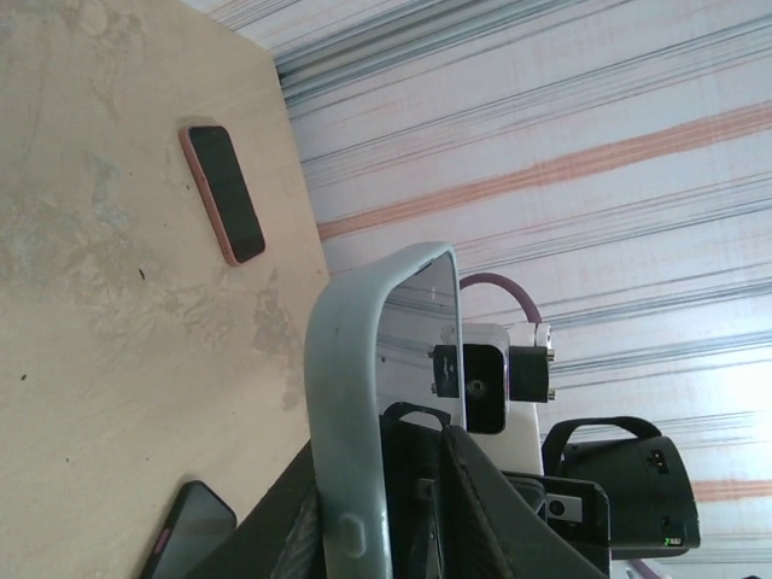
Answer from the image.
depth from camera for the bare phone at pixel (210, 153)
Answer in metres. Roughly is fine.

approx. 0.49 metres

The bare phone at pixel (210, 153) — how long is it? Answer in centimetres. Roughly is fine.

approx. 15 centimetres

